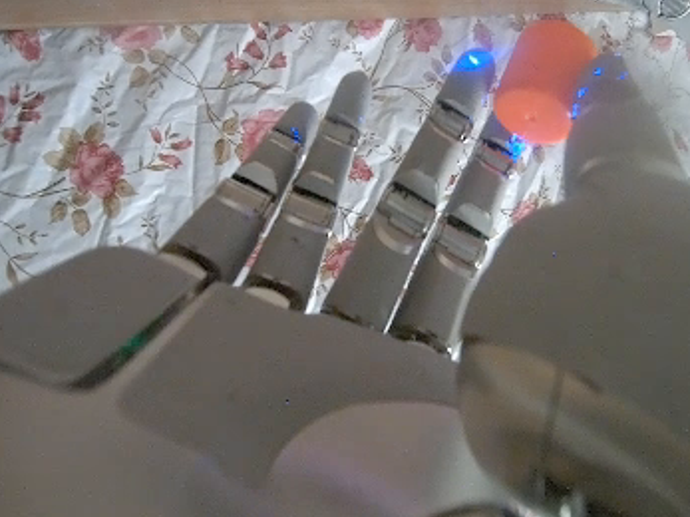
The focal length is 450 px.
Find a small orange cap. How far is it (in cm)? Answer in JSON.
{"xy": [543, 80], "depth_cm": 12.1}
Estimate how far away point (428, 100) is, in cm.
63.1
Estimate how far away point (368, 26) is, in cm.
61.4
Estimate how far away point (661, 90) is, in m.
0.817
